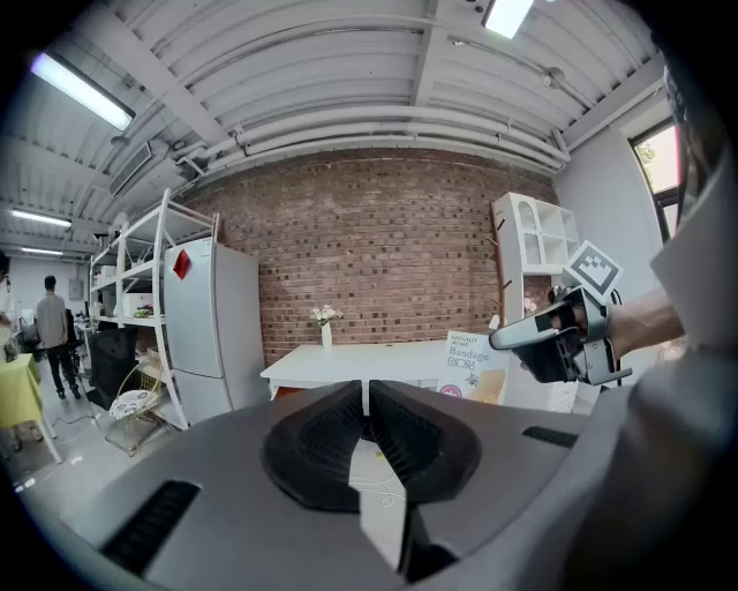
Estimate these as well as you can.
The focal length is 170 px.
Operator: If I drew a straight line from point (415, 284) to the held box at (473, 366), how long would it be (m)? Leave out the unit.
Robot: 1.27
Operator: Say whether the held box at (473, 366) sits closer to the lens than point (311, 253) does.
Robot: Yes
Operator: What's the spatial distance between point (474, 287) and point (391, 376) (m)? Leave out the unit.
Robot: 1.13
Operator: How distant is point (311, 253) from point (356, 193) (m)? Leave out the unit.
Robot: 0.67
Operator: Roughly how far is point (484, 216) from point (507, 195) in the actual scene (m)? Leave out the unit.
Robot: 0.34
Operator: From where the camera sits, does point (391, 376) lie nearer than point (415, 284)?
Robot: Yes
